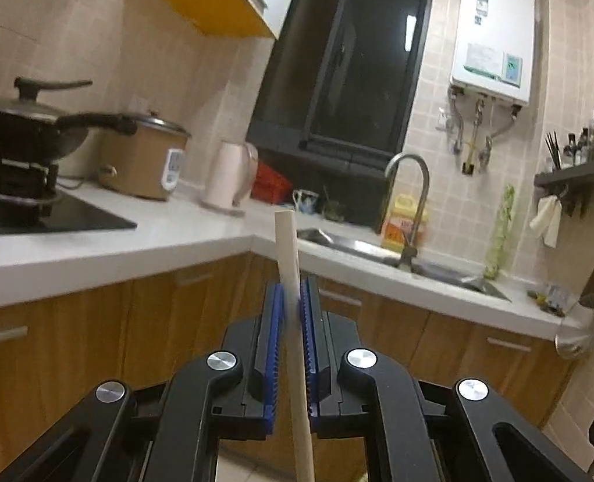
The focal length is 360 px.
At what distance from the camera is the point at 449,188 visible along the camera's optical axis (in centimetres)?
136.2

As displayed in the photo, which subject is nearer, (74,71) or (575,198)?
(74,71)

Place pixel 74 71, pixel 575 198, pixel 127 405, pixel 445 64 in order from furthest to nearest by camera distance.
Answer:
pixel 445 64 → pixel 575 198 → pixel 74 71 → pixel 127 405

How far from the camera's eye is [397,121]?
142.9cm

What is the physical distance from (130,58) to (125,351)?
948 mm

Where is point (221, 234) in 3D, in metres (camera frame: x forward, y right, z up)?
(0.830, -0.177, 0.014)

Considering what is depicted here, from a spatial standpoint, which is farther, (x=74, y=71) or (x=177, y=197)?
(x=177, y=197)

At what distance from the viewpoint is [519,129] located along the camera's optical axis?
1.24 metres

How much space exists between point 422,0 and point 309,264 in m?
1.37

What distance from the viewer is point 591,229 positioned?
0.86m

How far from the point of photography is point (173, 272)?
0.66 metres

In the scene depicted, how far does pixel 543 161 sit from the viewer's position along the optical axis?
3.554 ft

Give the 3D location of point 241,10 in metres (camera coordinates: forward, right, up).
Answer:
(1.029, -0.192, 0.781)

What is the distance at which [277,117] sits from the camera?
63.03 inches

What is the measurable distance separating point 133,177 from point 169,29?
62.2 cm

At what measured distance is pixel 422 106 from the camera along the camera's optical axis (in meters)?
1.36

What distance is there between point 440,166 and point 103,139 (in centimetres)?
126.3

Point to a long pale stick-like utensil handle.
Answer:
(301, 399)
